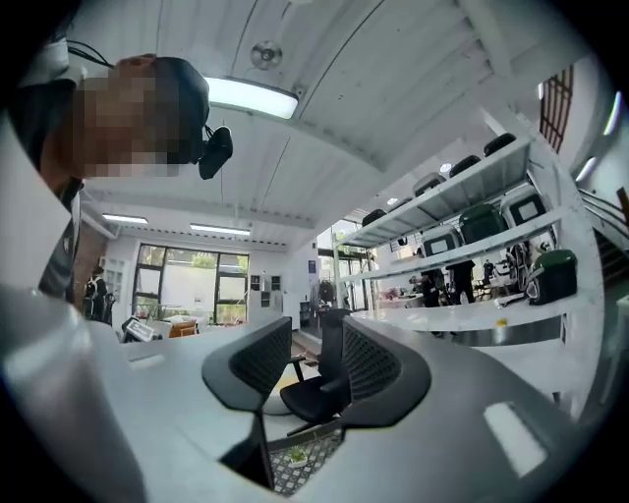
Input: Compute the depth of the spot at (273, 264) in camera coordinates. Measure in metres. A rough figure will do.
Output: 4.5
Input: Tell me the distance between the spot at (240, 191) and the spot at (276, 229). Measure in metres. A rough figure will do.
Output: 1.6
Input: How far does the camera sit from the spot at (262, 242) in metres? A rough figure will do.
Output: 4.5
